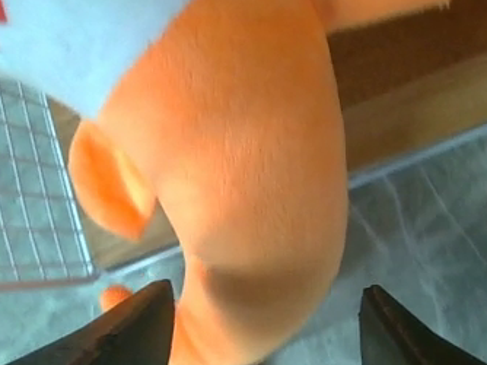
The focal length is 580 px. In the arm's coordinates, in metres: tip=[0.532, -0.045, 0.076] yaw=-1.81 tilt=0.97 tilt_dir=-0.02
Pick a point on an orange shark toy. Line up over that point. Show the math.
Orange shark toy: at (166, 6)
Going straight down, the gripper lands at: (263, 297)
Error right in the image ≈ -0.007 m
Error up in the image ≈ 0.062 m
Image right, in the arm's axes = (cos(yaw), sin(yaw)) = (cos(-1.81), sin(-1.81)) = (-0.237, -0.972)
Image up, in the arm's axes = (-sin(yaw), cos(yaw)) = (0.972, -0.237)
Move = error right × image right + error up × image up = -0.007 × (-0.237, -0.972) + 0.062 × (0.972, -0.237) = (0.062, -0.008) m
Target = tip + move = (0.532, -0.045) + (0.062, -0.008) = (0.594, -0.053) m
Length of the move = √(0.062² + (-0.008)²) = 0.063 m
Lined up to begin with (within 0.02 m)? 0.063 ≥ 0.02, so no
